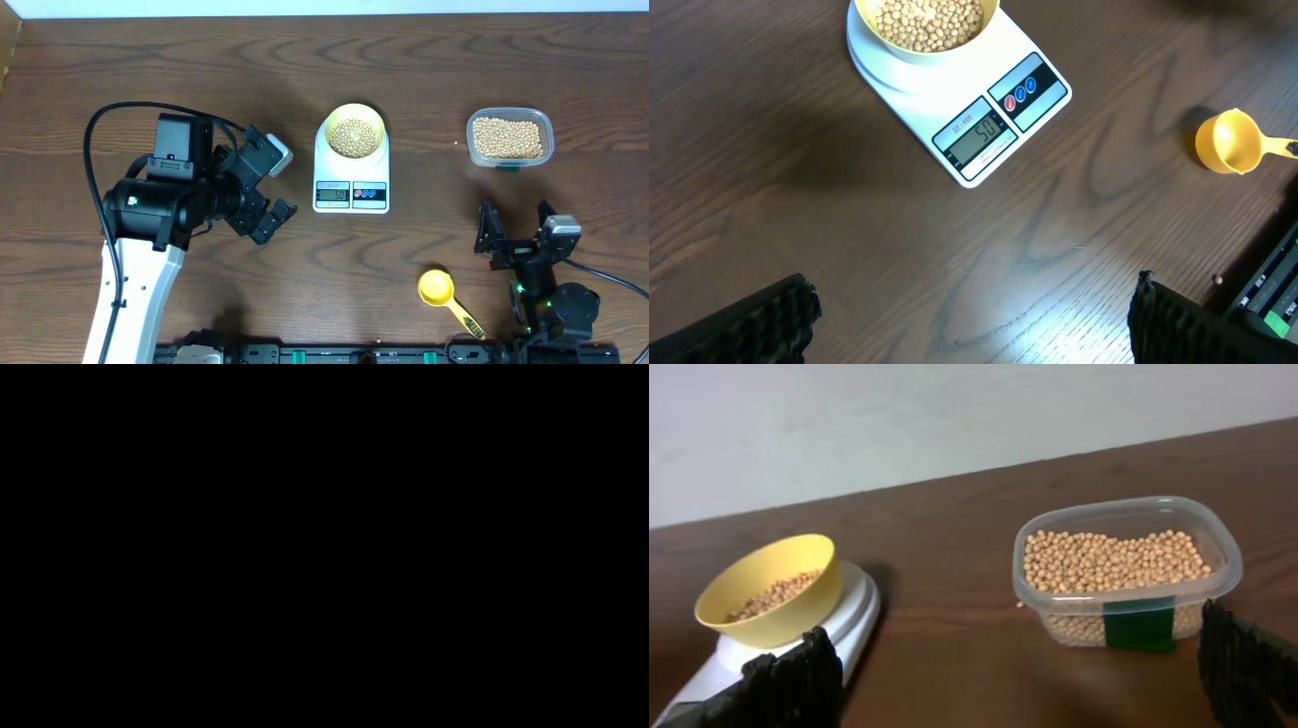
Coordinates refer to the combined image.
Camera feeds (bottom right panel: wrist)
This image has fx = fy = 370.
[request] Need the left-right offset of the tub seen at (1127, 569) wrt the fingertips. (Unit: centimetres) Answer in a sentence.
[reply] The left/right gap between the gripper fingers and the tub seen at (1127, 569) measures 9.7 cm to the right.
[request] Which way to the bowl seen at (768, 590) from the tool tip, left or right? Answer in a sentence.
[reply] Relative to the gripper, the bowl seen at (768, 590) is on the left.
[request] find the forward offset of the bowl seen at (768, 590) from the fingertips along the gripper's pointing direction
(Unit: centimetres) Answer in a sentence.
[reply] Moving straight along its axis, the tool tip reaches the level of the bowl seen at (768, 590) after 23.4 cm.
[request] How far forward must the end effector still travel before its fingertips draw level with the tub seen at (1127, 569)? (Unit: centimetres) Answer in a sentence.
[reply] Ignoring sideways offset, the tub seen at (1127, 569) is ahead of the fingertips along the approach axis by 18.2 cm.
